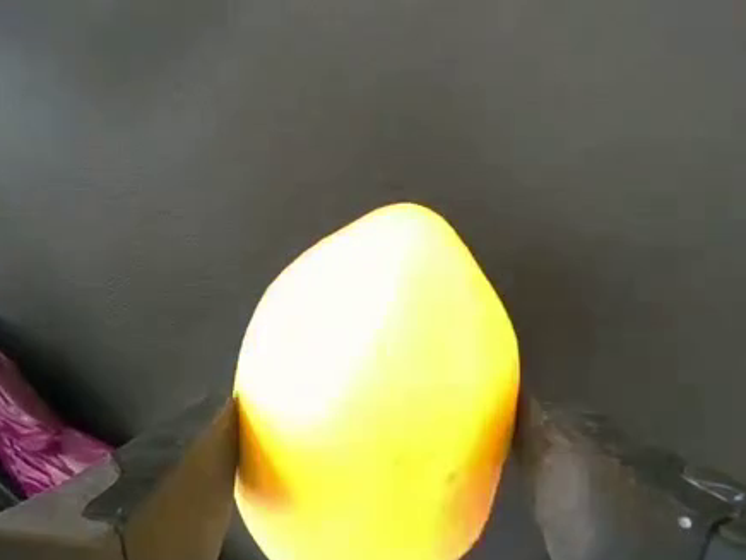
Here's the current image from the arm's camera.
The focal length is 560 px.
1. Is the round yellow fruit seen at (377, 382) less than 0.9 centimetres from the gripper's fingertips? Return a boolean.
False
